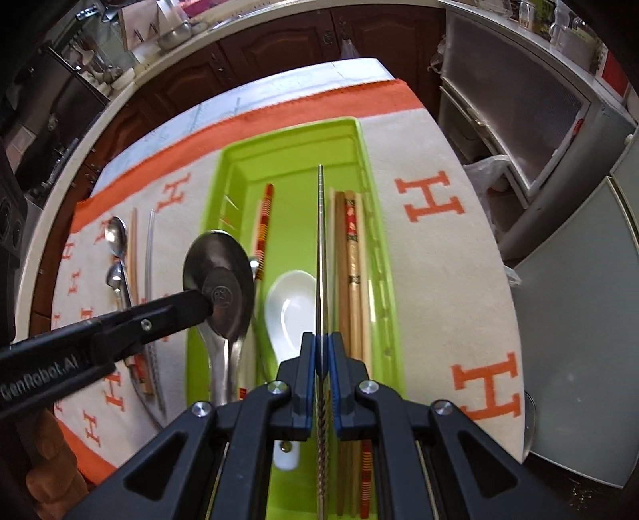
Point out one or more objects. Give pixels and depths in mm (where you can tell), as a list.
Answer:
- white ceramic soup spoon (293, 308): 158 mm
- thin steel chopstick (320, 239)
- tray (373, 223)
- big steel spoon (217, 272): 119 mm

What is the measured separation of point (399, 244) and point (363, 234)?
2.7cm

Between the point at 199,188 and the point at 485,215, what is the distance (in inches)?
10.75

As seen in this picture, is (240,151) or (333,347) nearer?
(333,347)

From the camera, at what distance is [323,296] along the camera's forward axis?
0.13m

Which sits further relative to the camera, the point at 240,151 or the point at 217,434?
the point at 240,151

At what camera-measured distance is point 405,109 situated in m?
0.21

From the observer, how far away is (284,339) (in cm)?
15.1

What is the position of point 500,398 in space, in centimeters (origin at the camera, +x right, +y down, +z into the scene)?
(11.3, 7.7, 10.7)

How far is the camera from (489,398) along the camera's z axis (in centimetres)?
11.1

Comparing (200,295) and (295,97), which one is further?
(295,97)

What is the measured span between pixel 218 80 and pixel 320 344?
0.91 metres

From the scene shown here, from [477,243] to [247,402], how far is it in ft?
0.56

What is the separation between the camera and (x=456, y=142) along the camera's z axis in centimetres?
73.4

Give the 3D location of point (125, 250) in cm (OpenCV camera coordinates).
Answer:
(-23.9, -3.0, 22.8)

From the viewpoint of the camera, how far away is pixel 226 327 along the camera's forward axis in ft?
0.41

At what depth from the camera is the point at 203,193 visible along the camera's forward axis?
8.88 inches

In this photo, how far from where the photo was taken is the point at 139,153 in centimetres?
33.5
